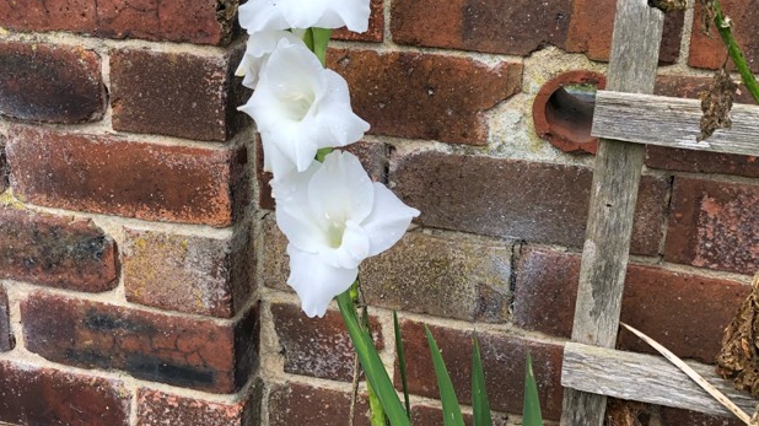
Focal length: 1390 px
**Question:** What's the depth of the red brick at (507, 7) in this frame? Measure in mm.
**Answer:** 1082 mm

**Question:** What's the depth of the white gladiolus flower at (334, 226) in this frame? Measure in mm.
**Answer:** 955 mm

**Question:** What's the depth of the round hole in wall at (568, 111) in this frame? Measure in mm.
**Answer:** 1123 mm

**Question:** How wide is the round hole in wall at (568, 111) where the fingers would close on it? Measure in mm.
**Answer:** 63 mm

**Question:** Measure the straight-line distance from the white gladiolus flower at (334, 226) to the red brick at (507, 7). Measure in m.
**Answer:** 0.246 m

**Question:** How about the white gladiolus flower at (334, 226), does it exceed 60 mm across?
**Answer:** Yes

